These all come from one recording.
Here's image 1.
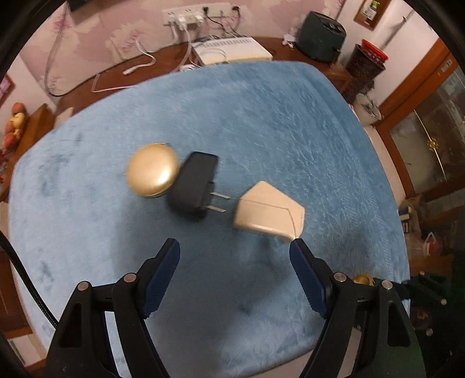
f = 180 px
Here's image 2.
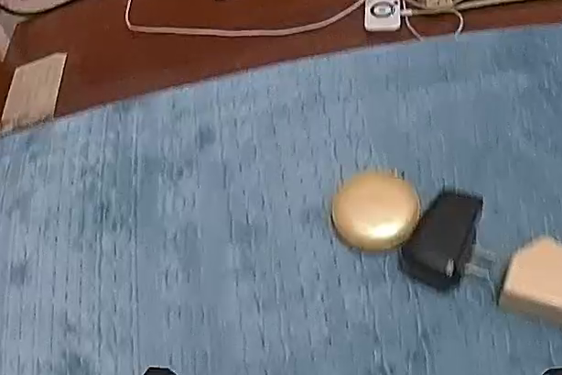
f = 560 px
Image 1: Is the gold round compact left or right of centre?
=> left
